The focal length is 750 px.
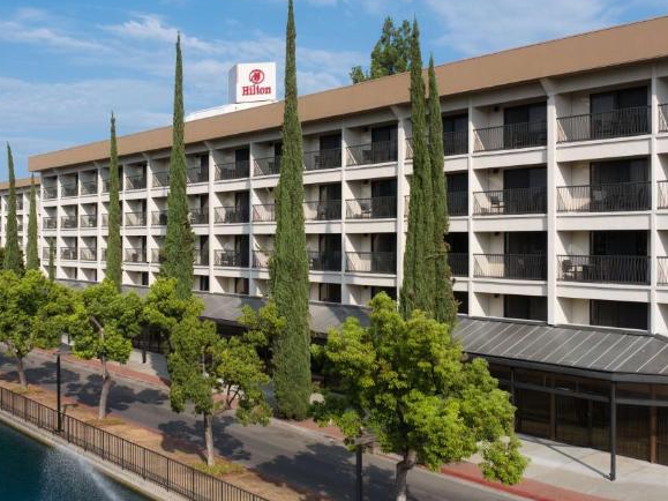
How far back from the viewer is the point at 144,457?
83.6 feet

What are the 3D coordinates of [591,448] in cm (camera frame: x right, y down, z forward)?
(964, 748, 2978)

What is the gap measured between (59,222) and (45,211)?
4.33 m

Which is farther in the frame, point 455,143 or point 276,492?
point 455,143

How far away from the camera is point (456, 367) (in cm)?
1767

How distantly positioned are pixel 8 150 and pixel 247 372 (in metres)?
53.6

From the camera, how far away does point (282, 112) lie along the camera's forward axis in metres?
42.7

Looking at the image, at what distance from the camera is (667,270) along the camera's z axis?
28.5 m

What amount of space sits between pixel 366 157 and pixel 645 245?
1446cm

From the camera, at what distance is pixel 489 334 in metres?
32.3

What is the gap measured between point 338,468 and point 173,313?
8.43m

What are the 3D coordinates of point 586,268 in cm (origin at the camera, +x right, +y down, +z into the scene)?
(983, 69, 3079)

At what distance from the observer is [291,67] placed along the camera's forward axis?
114 feet

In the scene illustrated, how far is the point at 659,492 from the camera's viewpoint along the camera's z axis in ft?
81.9

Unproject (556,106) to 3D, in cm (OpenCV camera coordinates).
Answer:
(887, -580, 3128)

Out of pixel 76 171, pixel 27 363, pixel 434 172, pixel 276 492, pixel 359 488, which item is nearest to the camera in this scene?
pixel 359 488

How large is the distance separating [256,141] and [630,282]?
76.8 feet

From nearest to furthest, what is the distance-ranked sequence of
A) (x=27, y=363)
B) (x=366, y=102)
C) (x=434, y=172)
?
(x=434, y=172) → (x=366, y=102) → (x=27, y=363)

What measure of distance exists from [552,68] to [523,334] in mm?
10630

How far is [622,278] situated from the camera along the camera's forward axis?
29637mm

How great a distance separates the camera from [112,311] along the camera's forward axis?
30.9m

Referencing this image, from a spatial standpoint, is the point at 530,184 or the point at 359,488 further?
the point at 530,184

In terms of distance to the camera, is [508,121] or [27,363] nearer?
[508,121]
